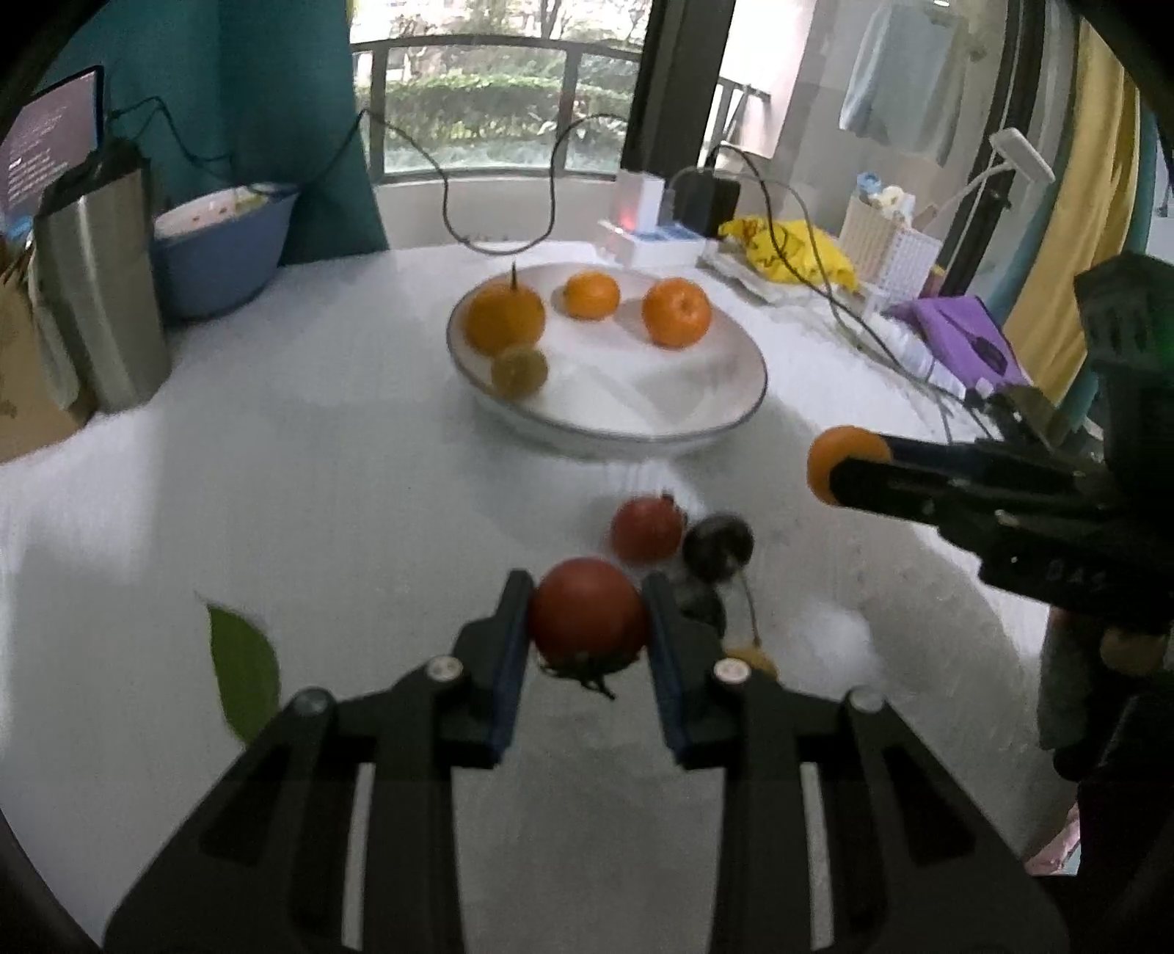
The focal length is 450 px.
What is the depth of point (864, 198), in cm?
36.5
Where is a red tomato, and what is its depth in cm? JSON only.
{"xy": [585, 607], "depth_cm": 10.2}
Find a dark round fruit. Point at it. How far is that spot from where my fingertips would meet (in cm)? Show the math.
Where the fingertips would meet: at (582, 590), depth: about 13.1 cm
Dark round fruit: at (719, 544), depth: about 16.0 cm
Forward = object depth - fingertip depth = 16.0 - 13.1 = 2.9 cm
Right of the fingertips: about 5.1 cm
Down from the fingertips: about -0.8 cm
Straight-line distance = sqrt(forward^2 + right^2 + down^2) = sqrt(2.9^2 + 5.1^2 + (-0.8)^2) = 5.9 cm
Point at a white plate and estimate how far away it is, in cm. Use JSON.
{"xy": [617, 395], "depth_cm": 23.6}
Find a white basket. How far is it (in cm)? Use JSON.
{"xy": [890, 256], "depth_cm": 36.4}
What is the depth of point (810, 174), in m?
1.579
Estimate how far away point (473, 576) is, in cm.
15.8
